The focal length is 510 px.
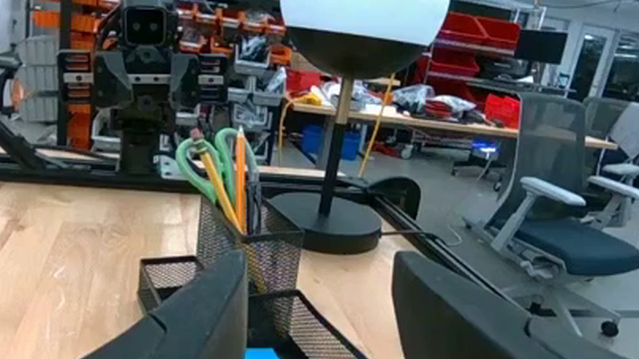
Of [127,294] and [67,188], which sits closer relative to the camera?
[127,294]

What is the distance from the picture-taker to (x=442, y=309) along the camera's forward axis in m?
0.083

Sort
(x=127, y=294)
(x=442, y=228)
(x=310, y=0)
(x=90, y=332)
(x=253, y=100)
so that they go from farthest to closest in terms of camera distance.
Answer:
(x=442, y=228), (x=253, y=100), (x=310, y=0), (x=127, y=294), (x=90, y=332)

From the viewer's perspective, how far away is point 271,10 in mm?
2273

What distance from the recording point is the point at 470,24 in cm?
372.4

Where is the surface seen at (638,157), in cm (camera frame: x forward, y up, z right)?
(299.6, 12.2, 175.5)

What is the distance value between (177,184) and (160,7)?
27.2 centimetres

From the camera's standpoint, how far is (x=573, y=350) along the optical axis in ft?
0.218

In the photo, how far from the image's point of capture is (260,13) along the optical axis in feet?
7.418

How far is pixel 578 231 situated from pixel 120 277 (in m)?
2.241

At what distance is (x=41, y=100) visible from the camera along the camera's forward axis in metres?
2.553

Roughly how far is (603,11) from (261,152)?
4612 mm

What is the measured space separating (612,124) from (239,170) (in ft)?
10.955

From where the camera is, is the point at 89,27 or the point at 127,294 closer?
the point at 127,294

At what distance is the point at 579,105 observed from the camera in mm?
2629

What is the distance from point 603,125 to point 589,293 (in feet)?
3.467

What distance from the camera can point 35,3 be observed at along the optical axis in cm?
239.8

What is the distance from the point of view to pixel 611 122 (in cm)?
322.8

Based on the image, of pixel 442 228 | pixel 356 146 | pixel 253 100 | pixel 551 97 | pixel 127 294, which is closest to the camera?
pixel 127 294

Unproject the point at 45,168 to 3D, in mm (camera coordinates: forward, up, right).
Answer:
(662, 15, -375)

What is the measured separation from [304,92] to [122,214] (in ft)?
6.940

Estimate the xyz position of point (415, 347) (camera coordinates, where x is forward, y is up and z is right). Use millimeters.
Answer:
(94, -30, 17)

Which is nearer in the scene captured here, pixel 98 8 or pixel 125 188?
pixel 125 188
